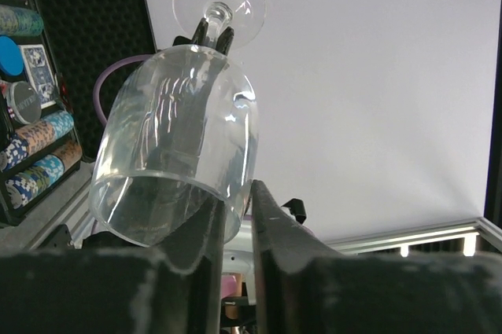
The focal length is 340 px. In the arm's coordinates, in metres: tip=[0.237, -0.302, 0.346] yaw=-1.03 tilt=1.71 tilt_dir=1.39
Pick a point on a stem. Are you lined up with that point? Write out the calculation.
Stem: at (219, 13)
Spot straight below the gripper: left of the image
Gap right in the image ≈ -0.113 m (measured in the arm's xy plane; from this camera angle, the point appears right of the landing spot)
Gap up in the image ≈ 0.098 m
Image right, in the arm's axes = (cos(yaw), sin(yaw)) = (cos(-1.03), sin(-1.03)) = (0.515, -0.857)
Image up, in the arm's axes = (-sin(yaw), cos(yaw)) = (0.857, 0.515)
Move = gap right × image right + gap up × image up = -0.113 × (0.515, -0.857) + 0.098 × (0.857, 0.515) = (0.026, 0.147) m
New position = tip + move = (0.237, -0.302) + (0.026, 0.147) = (0.263, -0.155) m
Distance to move = √(0.026² + 0.147²) = 0.149 m
Lined up (within 0.02 m)? 0.149 ≥ 0.02, so no
